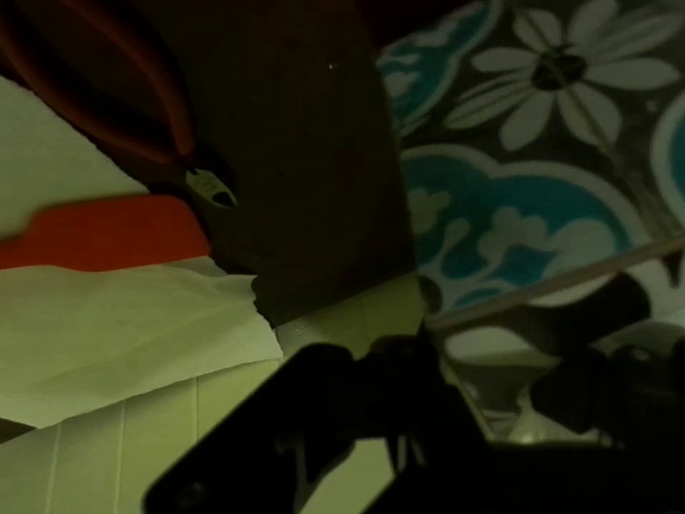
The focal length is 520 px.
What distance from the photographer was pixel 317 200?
30.0 cm

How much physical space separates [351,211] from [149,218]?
112 mm

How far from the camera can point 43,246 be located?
28.6cm

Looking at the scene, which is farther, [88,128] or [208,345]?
[208,345]

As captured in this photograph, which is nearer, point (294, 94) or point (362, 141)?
point (294, 94)

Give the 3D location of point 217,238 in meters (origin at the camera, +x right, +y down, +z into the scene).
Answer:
(-0.073, -0.011, 0.313)

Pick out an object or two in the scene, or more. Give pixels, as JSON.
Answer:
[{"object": "tissue box", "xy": [552, 128]}]

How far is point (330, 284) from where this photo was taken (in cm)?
38.2

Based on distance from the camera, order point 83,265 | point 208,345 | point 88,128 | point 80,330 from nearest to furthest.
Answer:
point 88,128 < point 83,265 < point 80,330 < point 208,345

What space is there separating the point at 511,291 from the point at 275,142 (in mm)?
169

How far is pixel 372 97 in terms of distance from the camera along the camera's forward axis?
0.243 metres

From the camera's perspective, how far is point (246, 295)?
14.29 inches

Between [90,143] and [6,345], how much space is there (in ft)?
0.616

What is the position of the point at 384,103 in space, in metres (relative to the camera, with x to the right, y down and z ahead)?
(0.020, -0.073, 0.247)

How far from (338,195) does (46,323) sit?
0.669 feet

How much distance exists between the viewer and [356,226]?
1.072 ft

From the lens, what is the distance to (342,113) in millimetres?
250

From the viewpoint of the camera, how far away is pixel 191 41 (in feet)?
0.686
